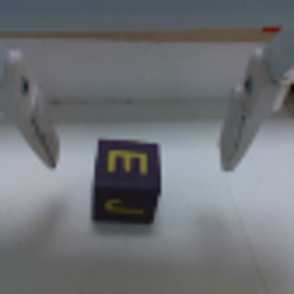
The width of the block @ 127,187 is 3.2cm.
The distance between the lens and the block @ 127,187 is 18.5cm.
